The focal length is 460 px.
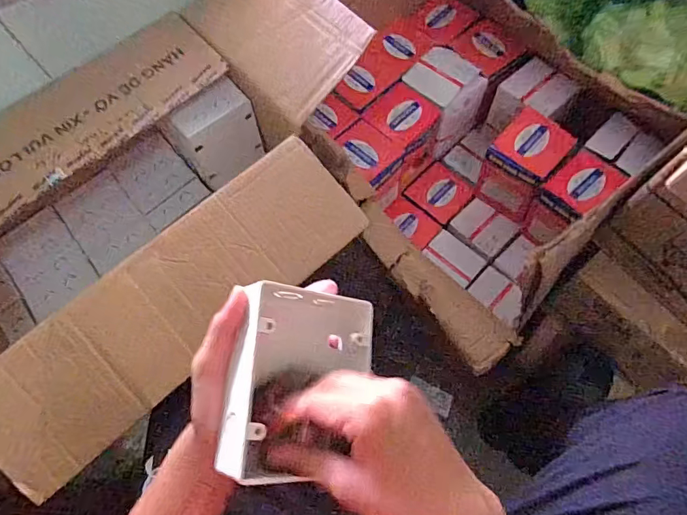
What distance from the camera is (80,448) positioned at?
478 millimetres

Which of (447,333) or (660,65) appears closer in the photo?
(447,333)

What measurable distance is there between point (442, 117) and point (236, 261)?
61.7 centimetres

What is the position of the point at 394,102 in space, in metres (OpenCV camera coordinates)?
(0.105, -0.318, 0.941)

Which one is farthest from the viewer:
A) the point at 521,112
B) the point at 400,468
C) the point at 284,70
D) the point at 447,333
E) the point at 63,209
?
the point at 521,112

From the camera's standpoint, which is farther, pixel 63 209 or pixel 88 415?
pixel 63 209

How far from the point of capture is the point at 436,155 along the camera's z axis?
3.564 feet

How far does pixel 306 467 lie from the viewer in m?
0.307

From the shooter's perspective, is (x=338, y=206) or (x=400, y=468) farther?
(x=338, y=206)

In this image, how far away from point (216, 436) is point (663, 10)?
0.940 m

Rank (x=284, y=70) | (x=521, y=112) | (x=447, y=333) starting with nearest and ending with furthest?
1. (x=284, y=70)
2. (x=447, y=333)
3. (x=521, y=112)

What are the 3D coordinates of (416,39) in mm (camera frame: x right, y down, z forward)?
(167, -500, 1048)

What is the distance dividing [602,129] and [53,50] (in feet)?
3.089

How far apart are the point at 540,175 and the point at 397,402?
70.9 cm

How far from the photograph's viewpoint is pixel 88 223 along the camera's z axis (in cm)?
74.9

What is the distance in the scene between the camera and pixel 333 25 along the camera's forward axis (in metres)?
0.571

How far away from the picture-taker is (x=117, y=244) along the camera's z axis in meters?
0.742

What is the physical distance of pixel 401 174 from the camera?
0.969 meters

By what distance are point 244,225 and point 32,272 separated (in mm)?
408

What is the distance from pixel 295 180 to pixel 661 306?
0.591 meters

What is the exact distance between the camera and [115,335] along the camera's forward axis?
19.42 inches

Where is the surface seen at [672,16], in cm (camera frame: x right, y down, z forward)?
(54.8, -40.2, 76.3)

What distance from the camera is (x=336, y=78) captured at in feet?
1.848
